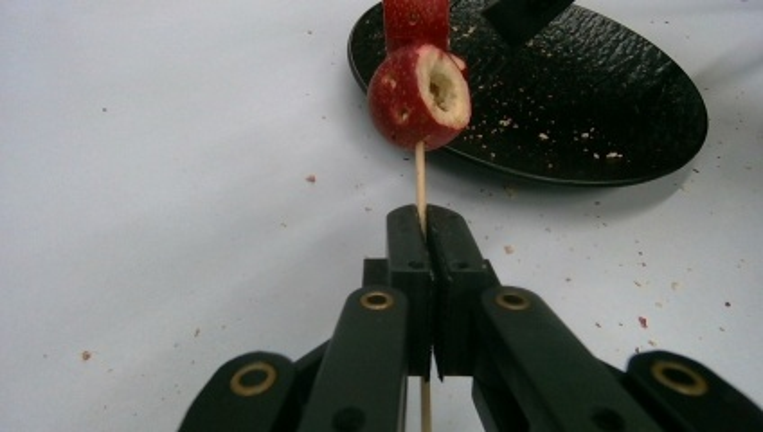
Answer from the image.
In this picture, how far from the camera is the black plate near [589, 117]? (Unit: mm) Around 224 millimetres.
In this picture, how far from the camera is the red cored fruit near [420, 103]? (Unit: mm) Around 86 millimetres.
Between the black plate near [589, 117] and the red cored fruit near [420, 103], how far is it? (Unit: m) I get 0.180 metres.
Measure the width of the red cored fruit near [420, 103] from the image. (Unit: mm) About 24 millimetres.
